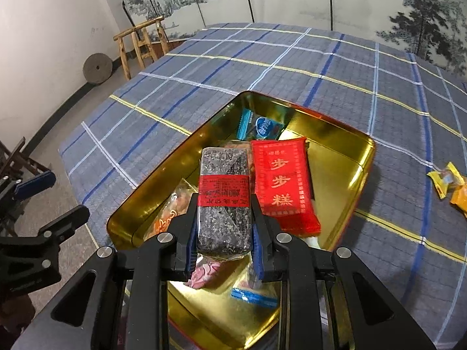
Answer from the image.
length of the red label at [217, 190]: 1.0 in.
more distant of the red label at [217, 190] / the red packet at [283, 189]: The red packet.
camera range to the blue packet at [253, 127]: 9.7 in.
